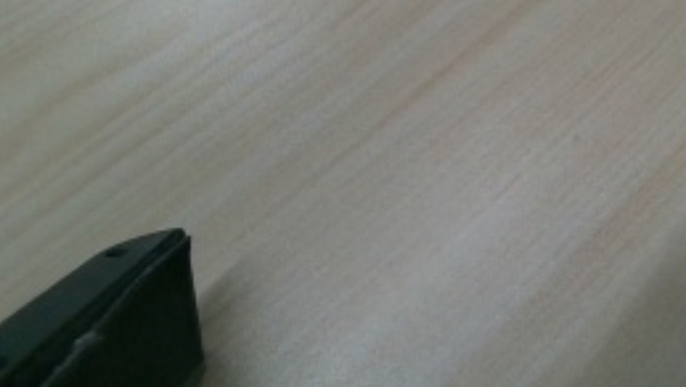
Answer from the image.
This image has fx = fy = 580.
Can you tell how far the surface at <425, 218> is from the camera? In this image, the depth of the surface at <425, 218> is roughly 10.9 cm.
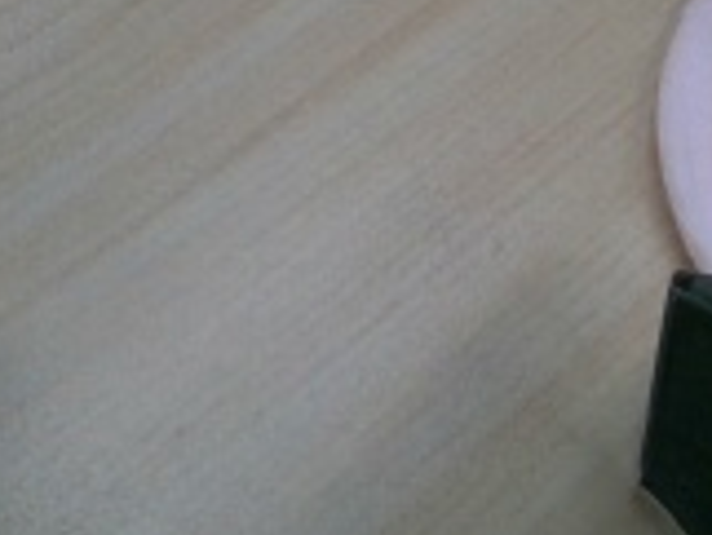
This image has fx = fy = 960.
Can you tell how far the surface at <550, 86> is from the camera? In this image, the depth of the surface at <550, 86> is roughly 13.7 cm.
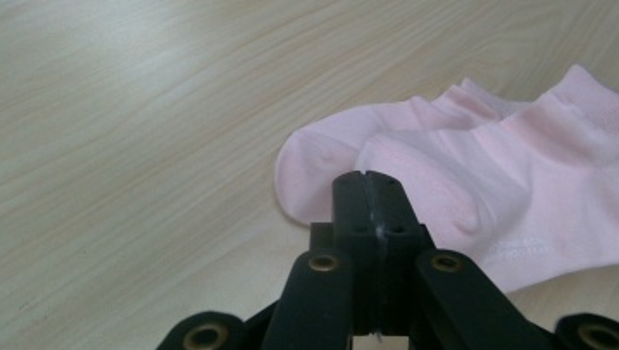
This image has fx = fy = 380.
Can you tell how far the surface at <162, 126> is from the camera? In this image, the depth of the surface at <162, 126> is roughly 22.0 cm.
